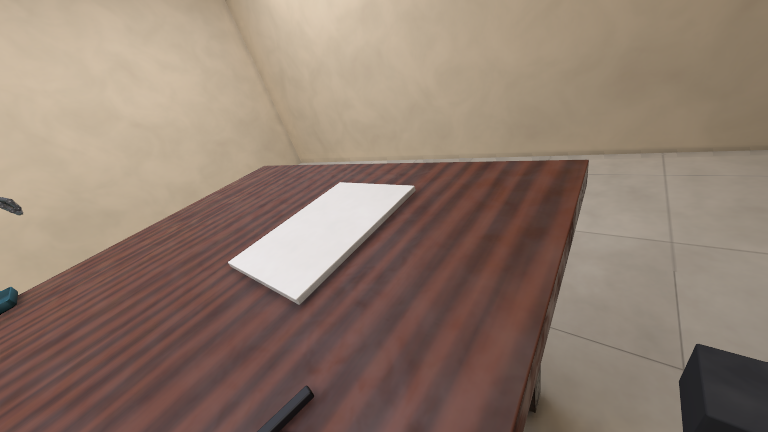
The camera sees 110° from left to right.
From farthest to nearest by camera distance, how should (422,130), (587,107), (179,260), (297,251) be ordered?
(422,130), (587,107), (179,260), (297,251)

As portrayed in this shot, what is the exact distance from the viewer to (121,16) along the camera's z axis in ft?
8.289

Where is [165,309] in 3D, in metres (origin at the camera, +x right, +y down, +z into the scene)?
(-0.352, 0.151, 0.436)

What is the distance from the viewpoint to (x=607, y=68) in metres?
1.604

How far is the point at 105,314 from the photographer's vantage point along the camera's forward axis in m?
0.479

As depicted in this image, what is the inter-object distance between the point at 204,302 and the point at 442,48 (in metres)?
2.294

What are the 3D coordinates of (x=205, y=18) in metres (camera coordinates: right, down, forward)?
(-1.995, -2.208, 3.021)

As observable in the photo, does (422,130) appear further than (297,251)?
Yes

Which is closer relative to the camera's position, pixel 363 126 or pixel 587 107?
pixel 587 107

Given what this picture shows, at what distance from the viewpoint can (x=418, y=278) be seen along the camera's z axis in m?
0.330

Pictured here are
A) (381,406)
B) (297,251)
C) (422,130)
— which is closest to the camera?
(381,406)

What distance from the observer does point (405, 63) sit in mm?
2307

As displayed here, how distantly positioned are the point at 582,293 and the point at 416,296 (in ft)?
3.517

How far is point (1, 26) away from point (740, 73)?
15.692 ft

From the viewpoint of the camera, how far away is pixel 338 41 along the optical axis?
2569 mm

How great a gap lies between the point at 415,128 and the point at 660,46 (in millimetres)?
1656

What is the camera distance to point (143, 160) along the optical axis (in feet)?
9.034

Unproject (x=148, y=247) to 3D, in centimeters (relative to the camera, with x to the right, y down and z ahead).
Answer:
(-61.5, 8.2, 70.6)

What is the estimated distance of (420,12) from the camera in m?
2.019

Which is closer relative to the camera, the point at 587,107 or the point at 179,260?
the point at 179,260

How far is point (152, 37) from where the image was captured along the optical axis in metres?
2.705

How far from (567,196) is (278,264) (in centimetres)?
44.0

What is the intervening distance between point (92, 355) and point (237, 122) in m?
3.590
